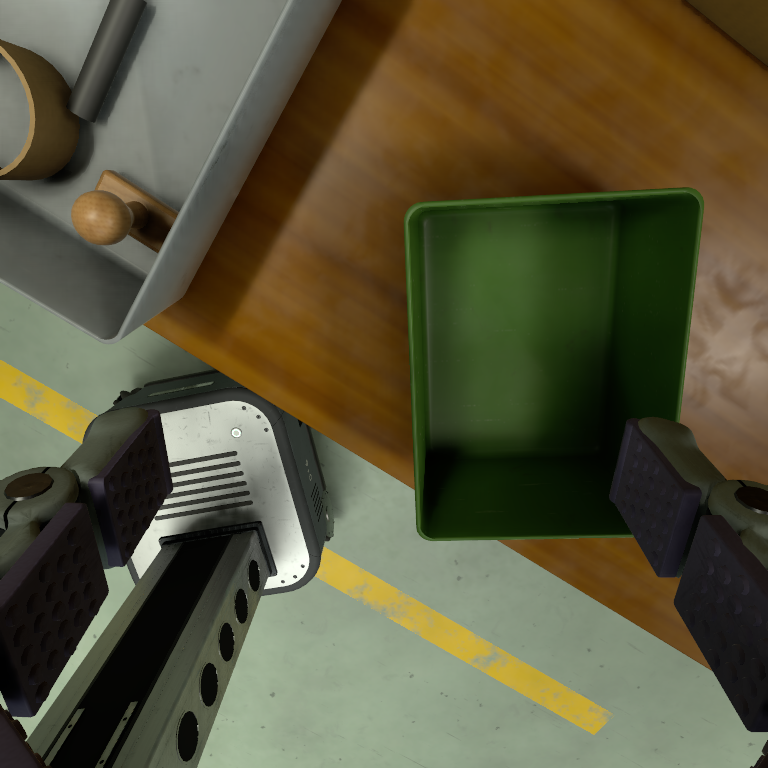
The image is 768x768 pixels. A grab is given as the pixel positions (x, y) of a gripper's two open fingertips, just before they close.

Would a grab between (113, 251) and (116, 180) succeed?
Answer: Yes

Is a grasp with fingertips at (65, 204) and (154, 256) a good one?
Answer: Yes

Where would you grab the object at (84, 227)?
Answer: [[106, 172], [126, 258]]

